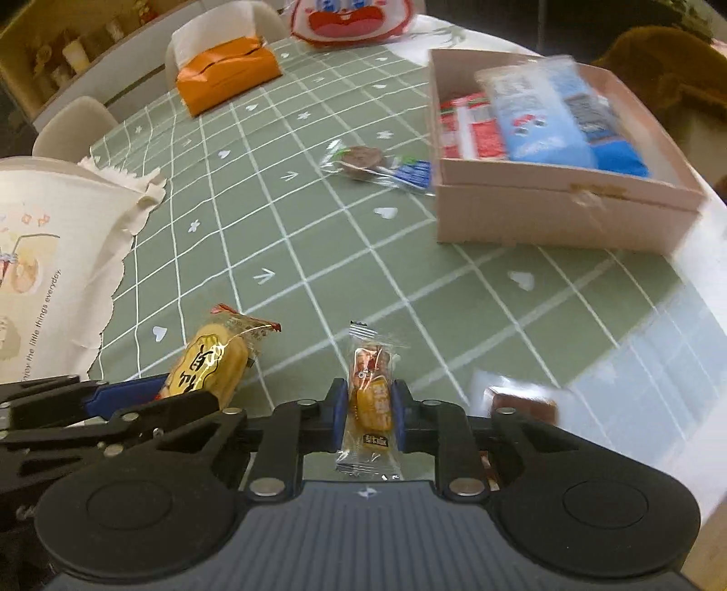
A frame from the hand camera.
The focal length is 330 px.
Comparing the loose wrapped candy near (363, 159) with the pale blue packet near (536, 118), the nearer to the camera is the pale blue packet.
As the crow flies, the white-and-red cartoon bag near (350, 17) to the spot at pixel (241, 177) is 352 millimetres.
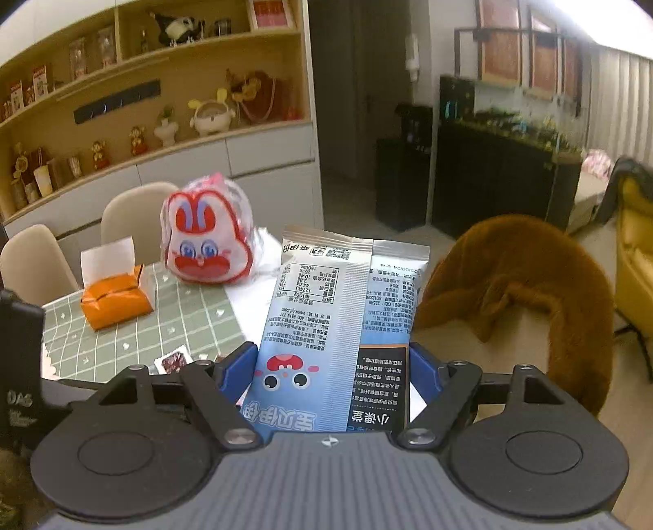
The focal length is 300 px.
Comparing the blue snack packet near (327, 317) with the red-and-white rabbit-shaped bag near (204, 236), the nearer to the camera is the blue snack packet.
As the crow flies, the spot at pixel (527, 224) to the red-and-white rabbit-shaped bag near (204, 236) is 642 millimetres.
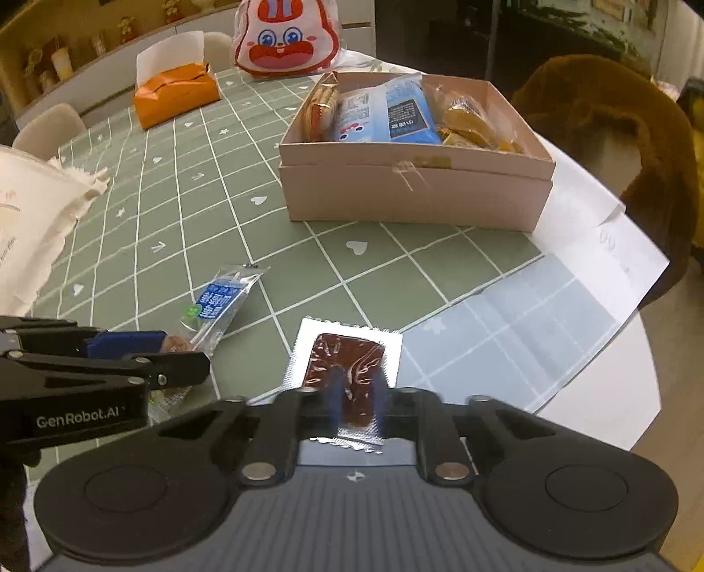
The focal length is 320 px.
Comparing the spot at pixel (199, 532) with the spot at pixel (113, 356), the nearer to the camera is the spot at pixel (199, 532).
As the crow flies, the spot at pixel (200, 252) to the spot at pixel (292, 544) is 246 millimetres.
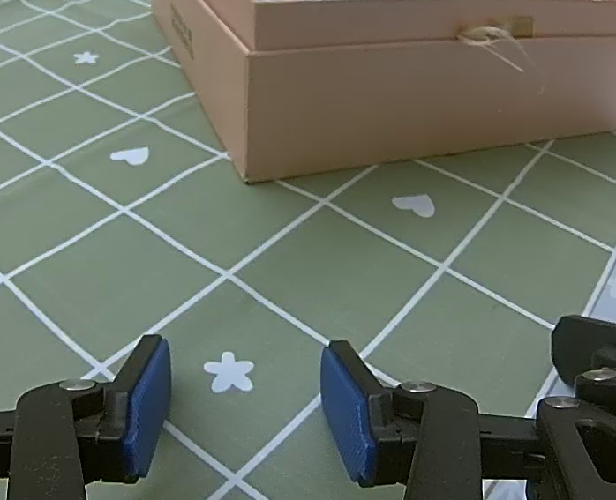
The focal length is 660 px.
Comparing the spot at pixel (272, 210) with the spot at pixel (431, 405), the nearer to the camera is the spot at pixel (431, 405).
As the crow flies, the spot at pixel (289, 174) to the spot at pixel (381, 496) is 130 millimetres.
